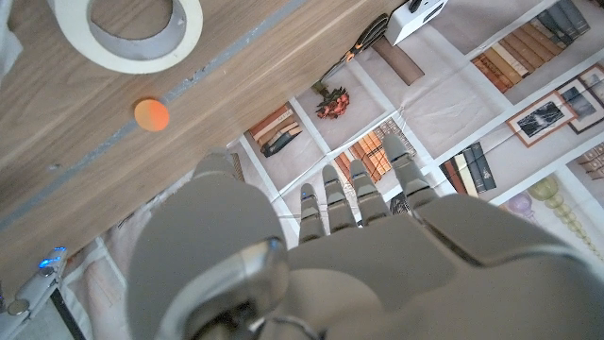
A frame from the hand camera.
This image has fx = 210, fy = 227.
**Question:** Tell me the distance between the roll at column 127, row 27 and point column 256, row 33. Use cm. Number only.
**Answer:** 16.2

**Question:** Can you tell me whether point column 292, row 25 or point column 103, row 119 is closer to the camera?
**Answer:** point column 103, row 119

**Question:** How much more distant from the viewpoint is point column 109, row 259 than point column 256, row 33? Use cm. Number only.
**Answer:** 29.3

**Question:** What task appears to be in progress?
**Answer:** The robotic hand is held near the tabletop with nothing visibly in its grasp, so it may be about to reach for an item, but the exact task is not clear.

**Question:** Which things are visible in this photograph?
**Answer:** In view are a grey robotic hand, a roll of tape, a small orange disc, a wooden surface, a tool with black and orange handles, a white object, a metallic device with a blue light, and a backdrop printed with bookshelves.

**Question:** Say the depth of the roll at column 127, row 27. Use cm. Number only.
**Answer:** 21.7

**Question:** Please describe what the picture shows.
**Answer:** The picture shows a grey robotic hand seen from its wrist, beside a wooden surface holding a roll of tape and a small orange disc, with a backdrop of printed bookshelves beyond.

